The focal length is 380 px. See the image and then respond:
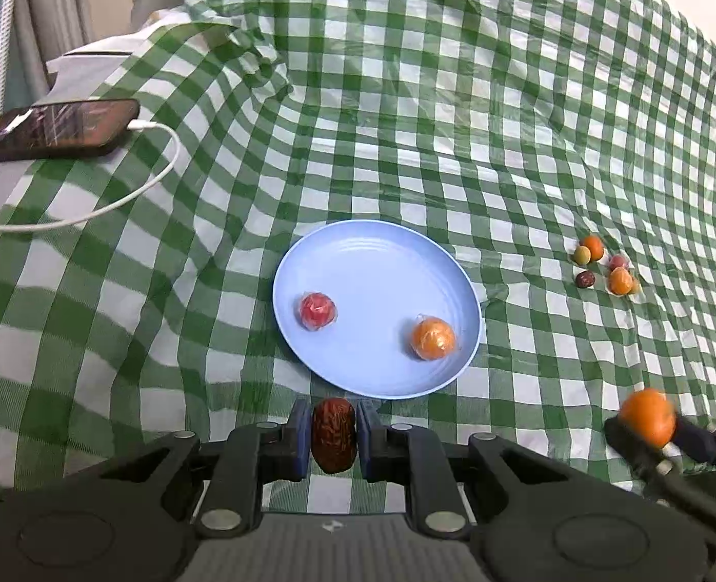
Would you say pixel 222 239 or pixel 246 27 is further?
pixel 246 27

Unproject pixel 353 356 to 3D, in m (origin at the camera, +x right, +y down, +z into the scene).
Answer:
(-0.004, 0.057, 0.330)

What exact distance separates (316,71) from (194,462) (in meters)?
0.58

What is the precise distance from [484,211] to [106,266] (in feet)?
1.45

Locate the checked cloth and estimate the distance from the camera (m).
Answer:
(398, 143), 0.542 m

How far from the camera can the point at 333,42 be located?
0.49 m

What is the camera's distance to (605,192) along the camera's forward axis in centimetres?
56.8

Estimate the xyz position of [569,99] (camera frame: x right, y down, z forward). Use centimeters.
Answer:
(37.3, -34.1, 53.5)

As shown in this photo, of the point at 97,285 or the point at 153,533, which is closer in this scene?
the point at 153,533

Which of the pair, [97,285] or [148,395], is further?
[148,395]

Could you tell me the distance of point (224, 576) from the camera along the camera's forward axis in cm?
4.1

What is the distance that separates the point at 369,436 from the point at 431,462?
0.090 feet

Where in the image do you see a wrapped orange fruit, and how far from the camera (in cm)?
(432,338), 32.8 cm

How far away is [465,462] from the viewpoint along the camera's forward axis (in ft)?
0.29

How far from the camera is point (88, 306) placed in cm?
18.4

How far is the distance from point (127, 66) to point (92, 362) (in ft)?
1.02

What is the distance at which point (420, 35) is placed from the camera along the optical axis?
1.628 ft

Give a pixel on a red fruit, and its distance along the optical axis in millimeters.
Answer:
(317, 310), 324 millimeters

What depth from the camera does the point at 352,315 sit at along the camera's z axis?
35.5 centimetres

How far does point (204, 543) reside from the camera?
4.8cm
